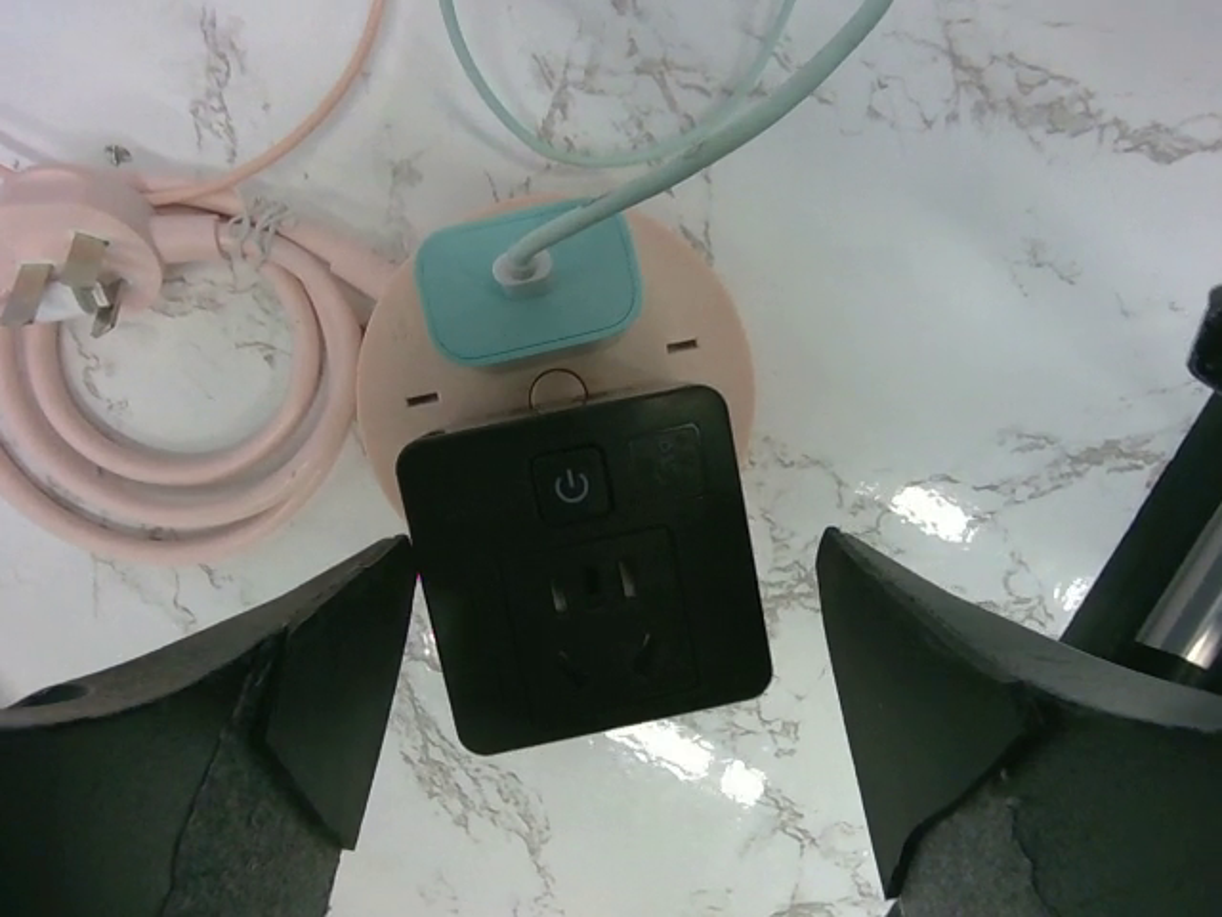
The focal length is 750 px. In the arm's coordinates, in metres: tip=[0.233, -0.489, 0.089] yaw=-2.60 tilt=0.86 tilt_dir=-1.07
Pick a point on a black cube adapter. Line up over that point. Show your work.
Black cube adapter: pixel (573, 633)
Where the gripper would land: (613, 555)
Gap right in the picture ≈ -0.008 m
Gap up in the picture ≈ -0.011 m
Picture right, in the arm's axes = (cos(yaw), sin(yaw)) = (cos(-2.60), sin(-2.60)) = (-0.857, -0.516)
Picture up, in the arm's axes = (-sin(yaw), cos(yaw)) = (0.516, -0.857)
Move = gap right × picture right + gap up × picture up = -0.008 × (-0.857, -0.516) + (-0.011) × (0.516, -0.857) = (0.001, 0.014) m
Target = tip + move = (0.233, -0.489) + (0.001, 0.014) = (0.234, -0.475) m
Distance to move = √(0.001² + 0.014²) = 0.014 m
Lined up already (within 0.02 m)? 0.014 < 0.02, so yes
